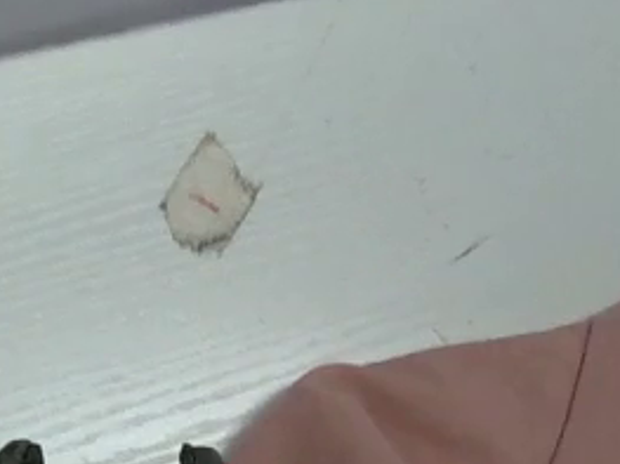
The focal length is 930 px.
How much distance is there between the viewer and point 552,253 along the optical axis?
26.1 cm

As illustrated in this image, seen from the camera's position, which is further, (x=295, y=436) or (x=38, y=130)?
(x=38, y=130)

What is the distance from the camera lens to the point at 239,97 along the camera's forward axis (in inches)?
9.98

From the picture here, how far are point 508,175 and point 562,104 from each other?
0.03 meters

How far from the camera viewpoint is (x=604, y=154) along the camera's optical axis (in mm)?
277

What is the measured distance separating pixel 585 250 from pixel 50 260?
0.464ft

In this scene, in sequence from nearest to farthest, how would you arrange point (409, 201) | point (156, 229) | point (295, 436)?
point (295, 436) → point (156, 229) → point (409, 201)

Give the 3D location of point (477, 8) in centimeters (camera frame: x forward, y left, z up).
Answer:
(28.3, -4.5, 6.2)

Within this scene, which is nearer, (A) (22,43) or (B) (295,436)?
(B) (295,436)

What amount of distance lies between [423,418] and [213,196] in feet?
0.25

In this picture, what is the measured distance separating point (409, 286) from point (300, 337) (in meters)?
0.03

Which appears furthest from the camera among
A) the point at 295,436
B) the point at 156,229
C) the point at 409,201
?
the point at 409,201

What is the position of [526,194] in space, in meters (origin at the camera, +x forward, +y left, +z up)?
(0.265, -0.057, 0.009)

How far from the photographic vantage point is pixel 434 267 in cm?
25.0

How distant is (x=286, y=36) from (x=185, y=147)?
0.147 feet

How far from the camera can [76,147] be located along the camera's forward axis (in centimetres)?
23.6

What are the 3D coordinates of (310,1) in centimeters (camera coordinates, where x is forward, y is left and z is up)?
(27.1, 0.1, 6.3)

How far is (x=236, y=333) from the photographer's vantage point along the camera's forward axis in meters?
0.23

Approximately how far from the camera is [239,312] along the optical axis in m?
0.23

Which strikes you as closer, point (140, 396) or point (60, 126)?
point (140, 396)

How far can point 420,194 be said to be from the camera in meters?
0.26

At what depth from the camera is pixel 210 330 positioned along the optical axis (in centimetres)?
22.7

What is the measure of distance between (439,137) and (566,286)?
0.05 meters
